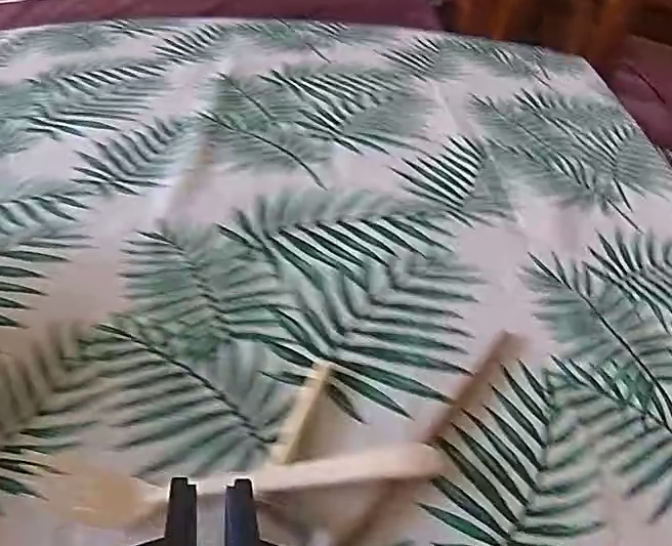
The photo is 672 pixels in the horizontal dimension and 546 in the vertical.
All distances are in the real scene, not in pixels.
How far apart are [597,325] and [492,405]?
3.39 inches

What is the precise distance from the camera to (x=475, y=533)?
21.1 centimetres

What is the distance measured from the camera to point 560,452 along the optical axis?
24.2 centimetres

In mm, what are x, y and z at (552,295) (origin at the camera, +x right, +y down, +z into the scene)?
(114, 9, 316)

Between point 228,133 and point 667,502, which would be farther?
point 228,133

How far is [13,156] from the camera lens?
0.39 m

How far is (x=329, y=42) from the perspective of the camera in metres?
0.57

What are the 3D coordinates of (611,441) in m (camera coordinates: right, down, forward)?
(0.122, 0.068, 0.249)

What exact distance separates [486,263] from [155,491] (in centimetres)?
20.5

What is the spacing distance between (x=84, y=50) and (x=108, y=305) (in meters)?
0.37

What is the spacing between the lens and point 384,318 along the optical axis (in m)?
0.29

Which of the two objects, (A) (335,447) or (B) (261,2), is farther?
(B) (261,2)

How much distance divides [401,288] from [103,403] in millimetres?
150

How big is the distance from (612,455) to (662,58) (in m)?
1.00

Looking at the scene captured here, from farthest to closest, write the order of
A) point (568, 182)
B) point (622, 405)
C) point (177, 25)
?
point (177, 25) → point (568, 182) → point (622, 405)

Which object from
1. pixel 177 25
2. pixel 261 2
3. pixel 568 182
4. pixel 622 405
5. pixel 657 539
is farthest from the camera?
pixel 261 2

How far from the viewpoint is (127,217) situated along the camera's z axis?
1.105 ft

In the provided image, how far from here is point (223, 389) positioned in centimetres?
25.1

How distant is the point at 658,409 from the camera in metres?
0.26

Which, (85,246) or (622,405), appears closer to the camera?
(622,405)

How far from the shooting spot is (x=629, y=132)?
0.49 m

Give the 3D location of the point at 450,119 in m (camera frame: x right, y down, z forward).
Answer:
(0.088, -0.115, 0.462)

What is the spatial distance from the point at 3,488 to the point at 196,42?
18.25 inches
